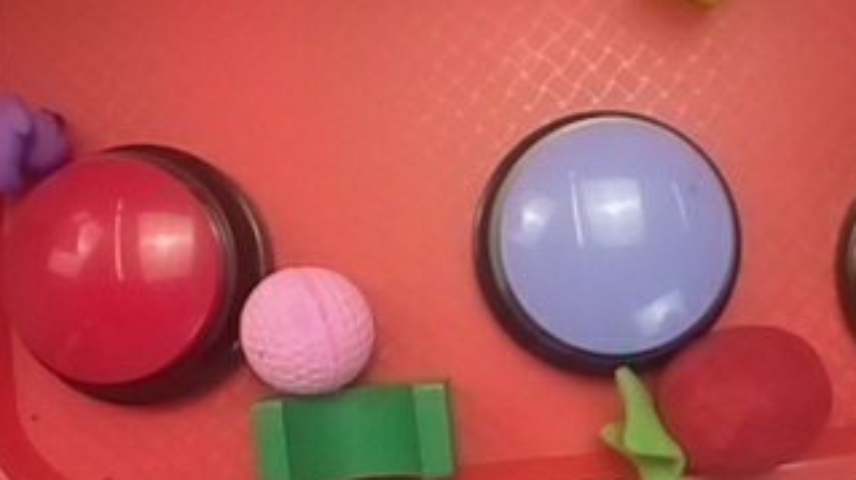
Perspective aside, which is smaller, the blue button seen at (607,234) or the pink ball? pink ball
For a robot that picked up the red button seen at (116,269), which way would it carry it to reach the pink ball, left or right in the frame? right
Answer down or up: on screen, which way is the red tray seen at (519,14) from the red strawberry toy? up
